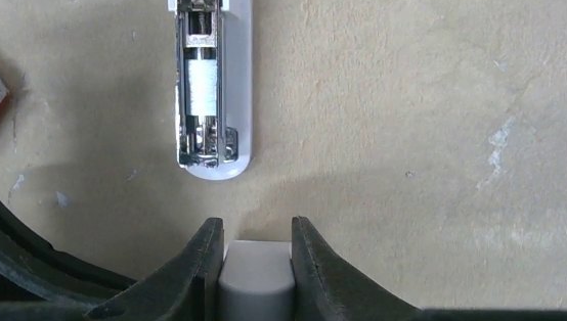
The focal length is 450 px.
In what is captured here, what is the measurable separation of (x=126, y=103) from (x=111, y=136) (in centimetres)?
1.6

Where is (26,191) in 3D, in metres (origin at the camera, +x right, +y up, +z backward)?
(-0.119, -0.014, -0.198)

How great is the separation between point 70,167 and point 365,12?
0.14m

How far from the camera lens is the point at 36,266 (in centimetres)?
13.0

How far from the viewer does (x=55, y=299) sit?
0.414 feet

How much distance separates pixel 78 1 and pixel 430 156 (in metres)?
0.16

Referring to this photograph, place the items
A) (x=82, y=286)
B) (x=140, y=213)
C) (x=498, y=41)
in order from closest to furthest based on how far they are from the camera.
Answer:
(x=82, y=286) → (x=498, y=41) → (x=140, y=213)

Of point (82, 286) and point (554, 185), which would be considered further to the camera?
point (554, 185)

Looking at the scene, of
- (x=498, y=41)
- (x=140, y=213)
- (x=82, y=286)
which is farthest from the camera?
(x=140, y=213)

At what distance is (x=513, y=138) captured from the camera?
17.6 centimetres

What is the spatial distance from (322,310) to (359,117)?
116 millimetres

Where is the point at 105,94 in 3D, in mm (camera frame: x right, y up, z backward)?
(-76, 28, -186)

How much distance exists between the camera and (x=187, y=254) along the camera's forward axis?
10.7 centimetres

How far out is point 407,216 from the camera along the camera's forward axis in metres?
0.18

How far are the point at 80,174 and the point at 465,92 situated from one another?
0.540ft

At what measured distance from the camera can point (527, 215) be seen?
0.18 metres

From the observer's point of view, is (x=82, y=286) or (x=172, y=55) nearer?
(x=82, y=286)

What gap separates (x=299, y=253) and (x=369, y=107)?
0.277 ft

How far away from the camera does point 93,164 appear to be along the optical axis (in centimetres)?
19.2

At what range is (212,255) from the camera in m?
0.11

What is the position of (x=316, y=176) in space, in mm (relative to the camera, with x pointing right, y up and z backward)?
(13, -7, -185)

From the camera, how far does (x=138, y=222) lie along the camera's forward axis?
0.643 feet
